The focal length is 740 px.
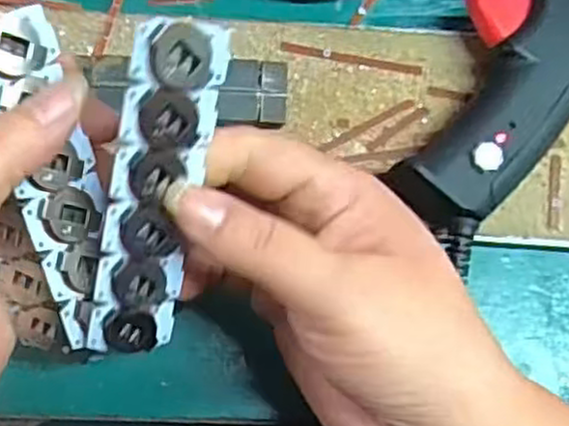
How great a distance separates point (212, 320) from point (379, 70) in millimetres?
126

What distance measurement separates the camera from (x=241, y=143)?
23.6cm

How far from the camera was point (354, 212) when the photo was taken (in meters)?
0.234

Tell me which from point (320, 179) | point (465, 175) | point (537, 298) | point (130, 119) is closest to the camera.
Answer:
point (130, 119)

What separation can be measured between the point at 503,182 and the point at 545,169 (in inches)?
1.48

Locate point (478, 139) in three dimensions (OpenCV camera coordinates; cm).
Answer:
(7.0, -2.7, 29.2)

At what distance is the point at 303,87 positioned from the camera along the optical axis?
1.047 ft

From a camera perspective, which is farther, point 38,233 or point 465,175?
point 465,175

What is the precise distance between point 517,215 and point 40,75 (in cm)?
19.9

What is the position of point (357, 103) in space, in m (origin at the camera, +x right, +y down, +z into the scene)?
(0.029, -0.045, 0.320)

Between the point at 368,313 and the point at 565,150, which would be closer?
the point at 368,313

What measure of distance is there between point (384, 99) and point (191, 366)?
13.7 centimetres

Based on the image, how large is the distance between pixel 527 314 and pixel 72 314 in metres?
0.186

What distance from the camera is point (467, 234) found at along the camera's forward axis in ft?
0.969

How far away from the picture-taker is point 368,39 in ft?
1.071

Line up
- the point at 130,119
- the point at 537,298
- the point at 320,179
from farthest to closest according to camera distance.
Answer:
the point at 537,298, the point at 320,179, the point at 130,119

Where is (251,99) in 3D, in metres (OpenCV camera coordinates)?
(-0.014, -0.044, 0.293)

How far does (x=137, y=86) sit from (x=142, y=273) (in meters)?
0.061

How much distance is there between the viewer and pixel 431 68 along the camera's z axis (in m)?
0.327

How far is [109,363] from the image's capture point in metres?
0.293

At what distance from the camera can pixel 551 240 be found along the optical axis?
0.318 m

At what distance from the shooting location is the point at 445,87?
0.327m

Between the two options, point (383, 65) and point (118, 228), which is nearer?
point (118, 228)
